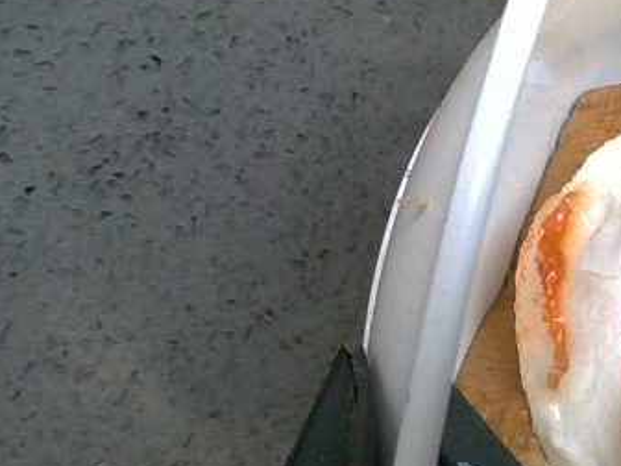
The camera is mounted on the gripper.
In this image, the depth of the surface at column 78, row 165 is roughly 11.2 cm.
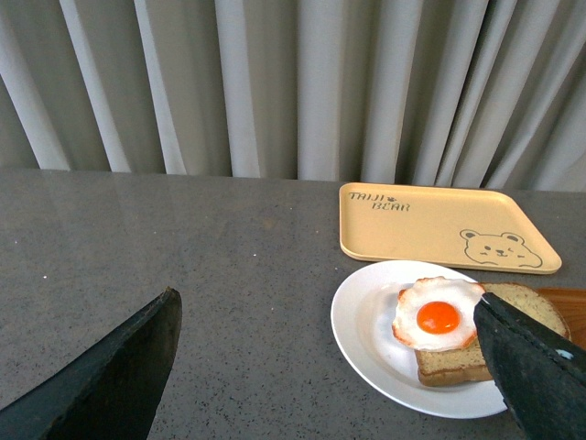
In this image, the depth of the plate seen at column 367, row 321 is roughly 40.5 cm.
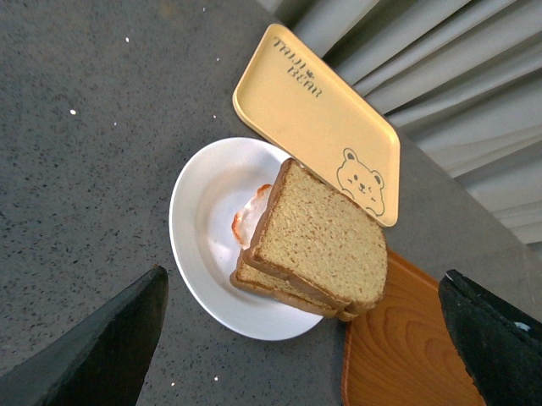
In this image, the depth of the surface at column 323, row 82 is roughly 55.3 cm.
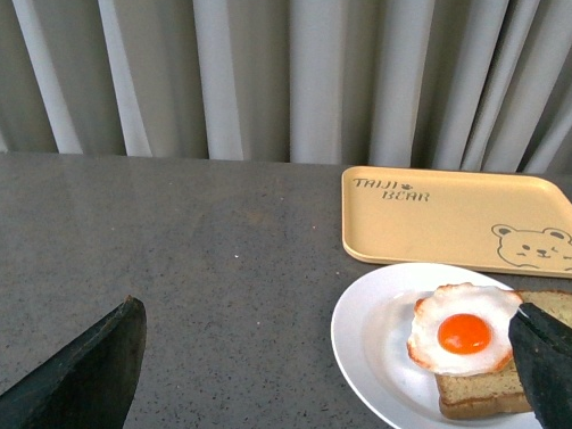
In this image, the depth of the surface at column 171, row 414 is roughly 34.7 cm.
